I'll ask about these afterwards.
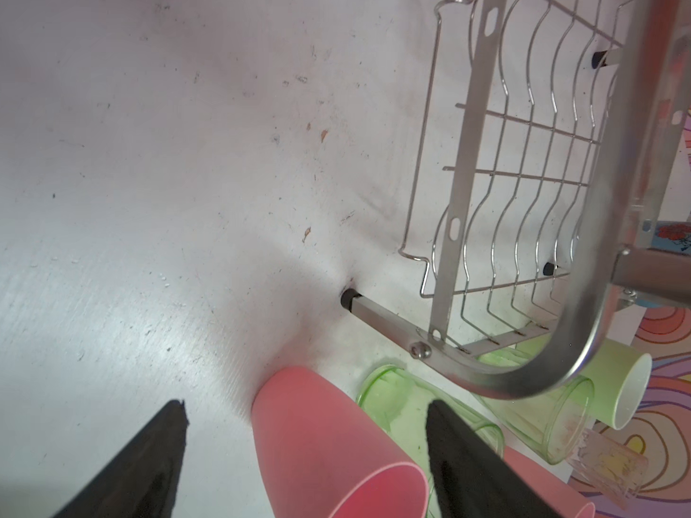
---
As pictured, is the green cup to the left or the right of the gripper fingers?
right

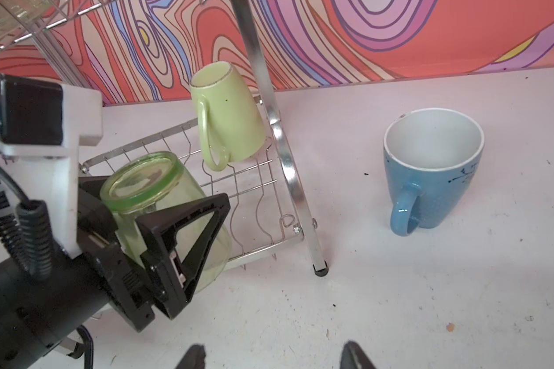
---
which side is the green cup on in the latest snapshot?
left

